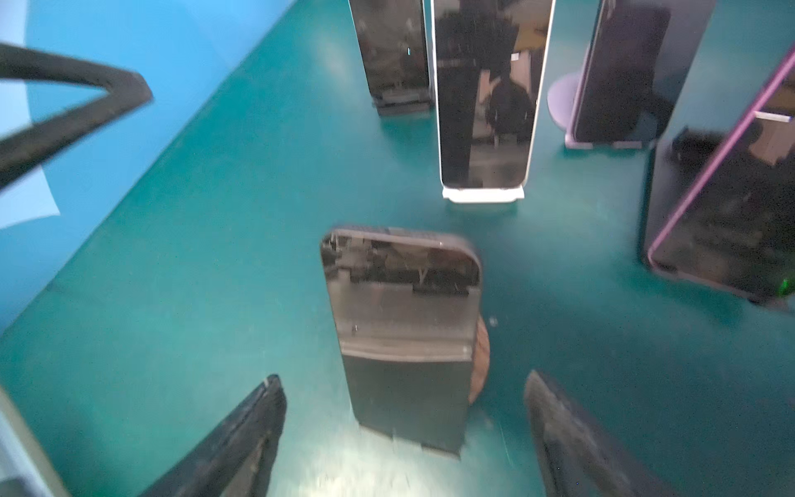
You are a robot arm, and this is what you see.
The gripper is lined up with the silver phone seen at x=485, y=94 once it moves 6.5 cm right and 7.7 cm up.
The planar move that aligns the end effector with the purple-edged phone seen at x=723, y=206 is 18.8 cm right and 2.5 cm up.
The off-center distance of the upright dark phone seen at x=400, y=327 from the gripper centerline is 0.2 cm right.
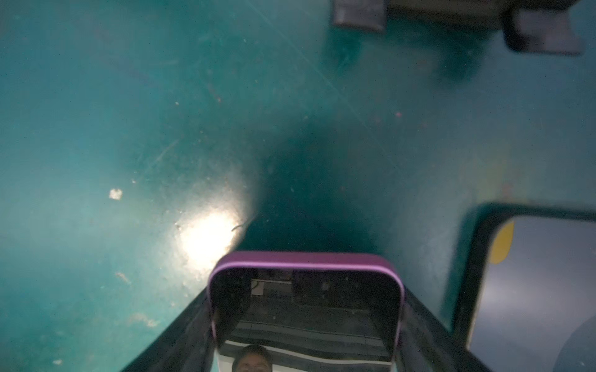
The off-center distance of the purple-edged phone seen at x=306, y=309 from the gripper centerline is 0.4 cm right.
